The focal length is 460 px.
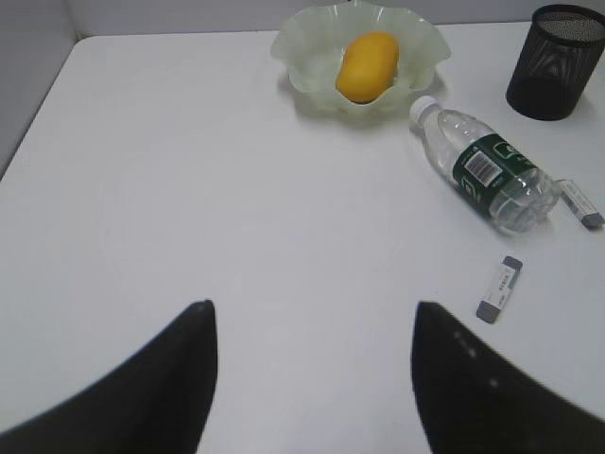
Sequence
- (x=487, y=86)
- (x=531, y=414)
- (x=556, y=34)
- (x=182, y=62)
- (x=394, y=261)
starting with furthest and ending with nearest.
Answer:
1. (x=182, y=62)
2. (x=487, y=86)
3. (x=556, y=34)
4. (x=394, y=261)
5. (x=531, y=414)

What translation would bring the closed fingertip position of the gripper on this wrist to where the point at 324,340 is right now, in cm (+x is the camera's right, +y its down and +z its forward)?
(1.5, 6.9, 25.1)

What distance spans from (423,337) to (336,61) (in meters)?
0.57

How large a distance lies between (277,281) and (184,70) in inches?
14.04

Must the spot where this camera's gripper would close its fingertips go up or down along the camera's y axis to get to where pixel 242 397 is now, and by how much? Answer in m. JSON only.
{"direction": "down", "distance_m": 0.103}

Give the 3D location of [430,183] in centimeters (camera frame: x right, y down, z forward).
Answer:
(13.2, -2.7, 48.0)

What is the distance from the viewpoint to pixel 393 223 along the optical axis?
17.61 inches

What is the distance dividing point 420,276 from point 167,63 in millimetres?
446

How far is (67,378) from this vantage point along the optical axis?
35.6 centimetres

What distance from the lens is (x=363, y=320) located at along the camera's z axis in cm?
38.2

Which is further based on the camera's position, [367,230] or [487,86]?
[487,86]

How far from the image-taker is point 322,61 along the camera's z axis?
0.62m

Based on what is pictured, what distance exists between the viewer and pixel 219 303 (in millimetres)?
395

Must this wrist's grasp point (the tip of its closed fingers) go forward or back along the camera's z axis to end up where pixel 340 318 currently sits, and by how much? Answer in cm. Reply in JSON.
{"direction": "forward", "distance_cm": 26.4}

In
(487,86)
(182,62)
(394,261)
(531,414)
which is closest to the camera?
(531,414)

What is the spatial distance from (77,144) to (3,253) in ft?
0.50

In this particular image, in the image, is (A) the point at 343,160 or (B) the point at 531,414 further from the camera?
(A) the point at 343,160

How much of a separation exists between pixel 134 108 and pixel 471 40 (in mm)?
463

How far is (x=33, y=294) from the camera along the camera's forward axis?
40.4cm

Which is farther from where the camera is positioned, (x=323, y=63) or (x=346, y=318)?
(x=323, y=63)

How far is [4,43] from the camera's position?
1.679ft

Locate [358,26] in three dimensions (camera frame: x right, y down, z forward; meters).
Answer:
(0.076, -0.247, 0.629)

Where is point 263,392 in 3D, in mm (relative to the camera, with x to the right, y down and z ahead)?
(-29, 135, 346)

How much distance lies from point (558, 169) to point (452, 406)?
0.47 meters

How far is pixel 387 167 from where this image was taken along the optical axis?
496 mm

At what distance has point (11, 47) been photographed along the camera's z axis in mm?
527

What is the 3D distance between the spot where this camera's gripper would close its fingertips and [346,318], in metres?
0.27
